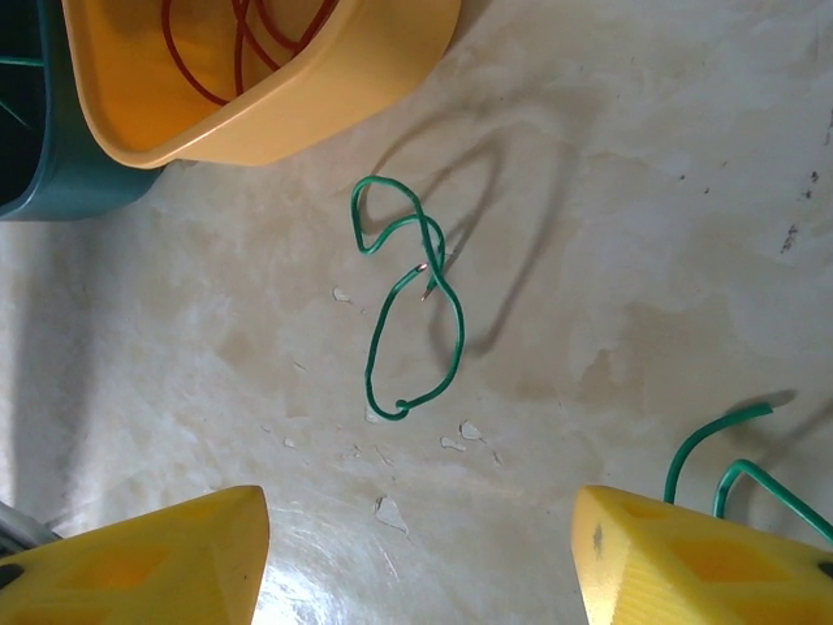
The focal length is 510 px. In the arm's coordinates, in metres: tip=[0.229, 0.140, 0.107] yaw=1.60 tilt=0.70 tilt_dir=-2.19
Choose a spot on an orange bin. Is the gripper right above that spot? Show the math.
Orange bin: pixel (280, 120)
Spot straight below the gripper: (576, 409)
Error right in the picture ≈ -0.090 m
Error up in the picture ≈ 0.101 m
Picture right, in the arm's axes = (cos(yaw), sin(yaw)) = (cos(1.60), sin(1.60)) = (-0.029, 1.000)
Picture up, in the arm's axes = (-sin(yaw), cos(yaw)) = (-1.000, -0.029)
Move = error right * picture right + error up * picture up = -0.090 * (-0.029, 1.000) + 0.101 * (-1.000, -0.029) = (-0.098, -0.093) m
New position = tip + move = (0.229, 0.140) + (-0.098, -0.093) = (0.131, 0.047) m
Length of the move = sqrt((-0.098)^2 + (-0.093)^2) = 0.135 m
Lined up (within 0.02 m)? 0.135 >= 0.02, so no
